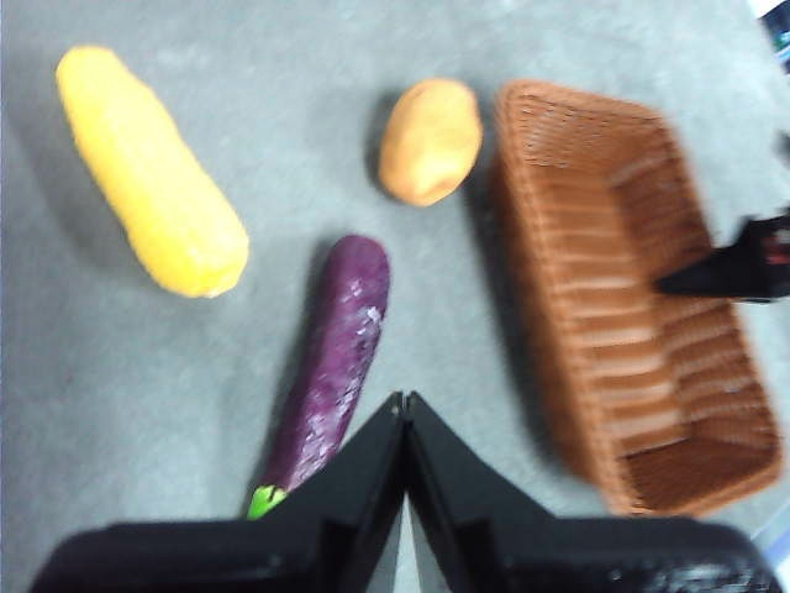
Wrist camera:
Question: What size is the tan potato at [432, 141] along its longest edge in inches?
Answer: 3.2 inches

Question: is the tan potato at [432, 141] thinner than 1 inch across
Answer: No

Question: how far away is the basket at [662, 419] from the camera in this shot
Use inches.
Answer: 16.1 inches

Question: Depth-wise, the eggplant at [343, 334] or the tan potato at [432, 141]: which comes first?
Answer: The eggplant

